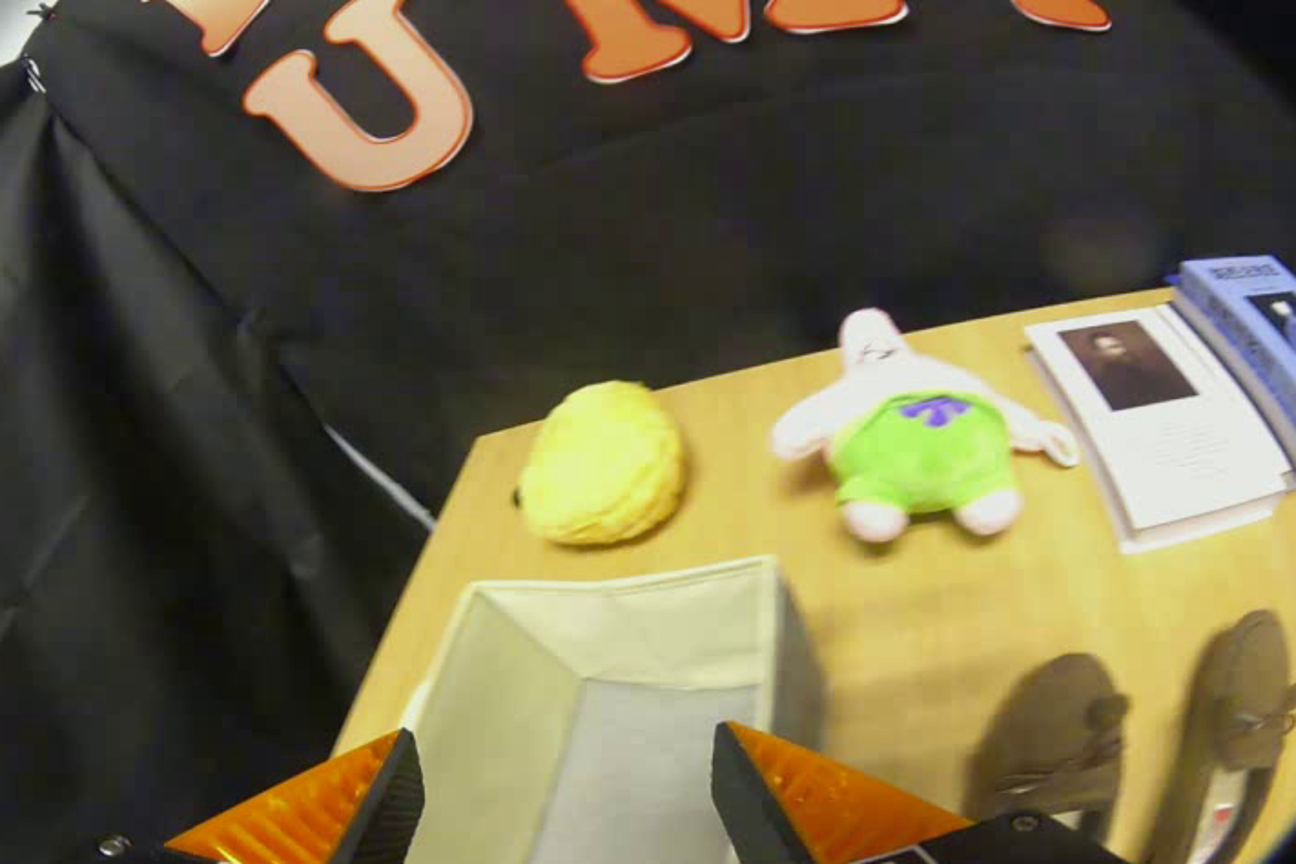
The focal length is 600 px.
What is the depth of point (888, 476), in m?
0.361
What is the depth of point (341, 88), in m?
0.551
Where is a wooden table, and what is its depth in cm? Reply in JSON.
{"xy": [1018, 595], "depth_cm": 32.4}
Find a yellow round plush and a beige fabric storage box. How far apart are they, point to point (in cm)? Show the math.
Yellow round plush: at (604, 462), depth ≈ 50.6 cm
Beige fabric storage box: at (635, 613), depth ≈ 33.8 cm
Offset in the image plane ≈ 11.0 cm
Depth offset = 50.6 − 33.8 = 16.8 cm
Straight-line distance = √(offset in the image plane² + depth offset²) = √(11.0² + 16.8²) = 20.1 cm
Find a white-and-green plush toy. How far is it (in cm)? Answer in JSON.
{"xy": [923, 434], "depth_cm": 34.8}
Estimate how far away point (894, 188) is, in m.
0.484
